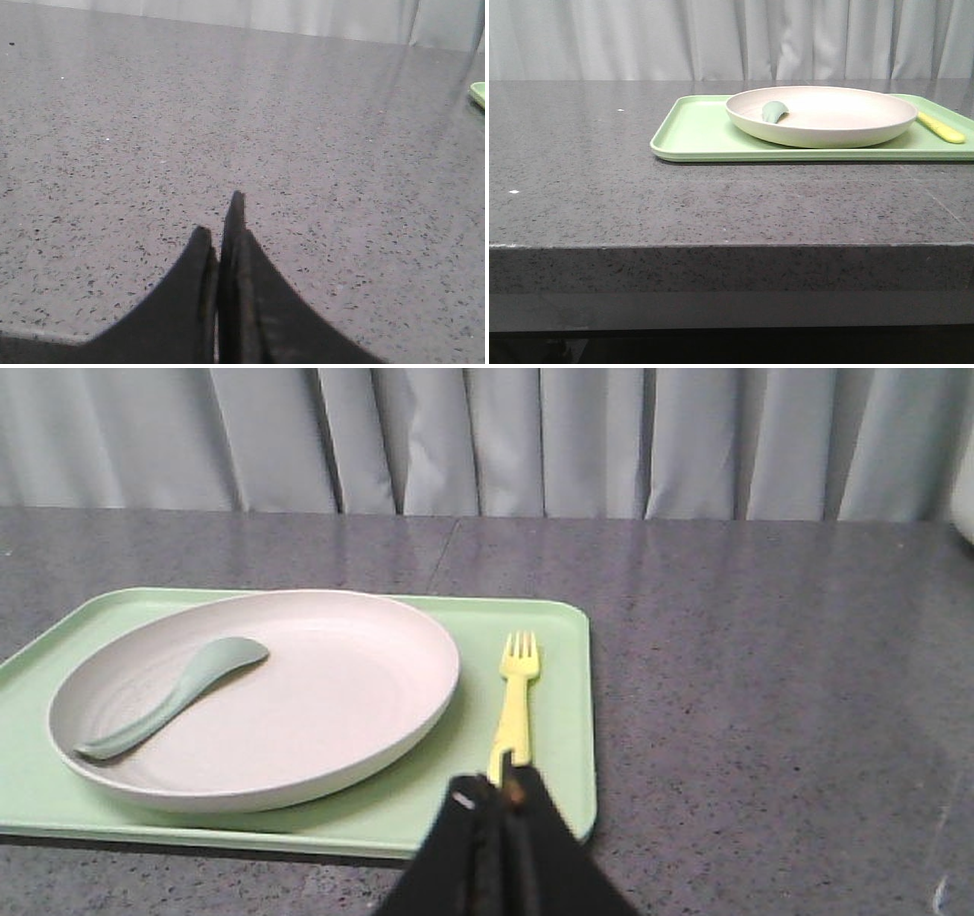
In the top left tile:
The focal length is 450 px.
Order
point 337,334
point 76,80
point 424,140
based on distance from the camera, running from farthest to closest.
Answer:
point 76,80 > point 424,140 > point 337,334

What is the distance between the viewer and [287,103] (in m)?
0.434

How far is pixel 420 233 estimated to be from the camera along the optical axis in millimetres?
264

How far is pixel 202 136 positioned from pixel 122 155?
2.68 inches

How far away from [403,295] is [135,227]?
0.139 meters

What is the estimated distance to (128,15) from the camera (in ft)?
2.395

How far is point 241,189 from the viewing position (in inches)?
11.26

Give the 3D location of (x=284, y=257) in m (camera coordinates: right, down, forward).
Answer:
(0.022, 0.039, 0.233)

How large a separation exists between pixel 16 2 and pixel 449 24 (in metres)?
0.707

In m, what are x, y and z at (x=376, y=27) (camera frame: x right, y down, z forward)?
(0.216, -0.250, 0.722)

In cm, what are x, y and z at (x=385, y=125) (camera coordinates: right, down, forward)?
(12.8, -5.1, 40.5)

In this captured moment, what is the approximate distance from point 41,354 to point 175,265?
0.114m

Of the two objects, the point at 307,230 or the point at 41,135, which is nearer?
the point at 307,230

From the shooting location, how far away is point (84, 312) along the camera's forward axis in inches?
7.46

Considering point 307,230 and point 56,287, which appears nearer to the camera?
point 56,287

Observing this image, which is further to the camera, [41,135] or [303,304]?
[41,135]

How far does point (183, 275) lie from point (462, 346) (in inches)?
6.09

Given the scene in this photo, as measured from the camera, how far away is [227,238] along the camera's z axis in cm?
12.3

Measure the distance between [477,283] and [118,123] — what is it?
0.877 ft

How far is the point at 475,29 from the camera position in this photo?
0.714 meters

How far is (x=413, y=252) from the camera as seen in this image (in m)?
0.248

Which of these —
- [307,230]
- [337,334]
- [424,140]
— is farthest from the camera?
[424,140]

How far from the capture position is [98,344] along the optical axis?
0.065 meters
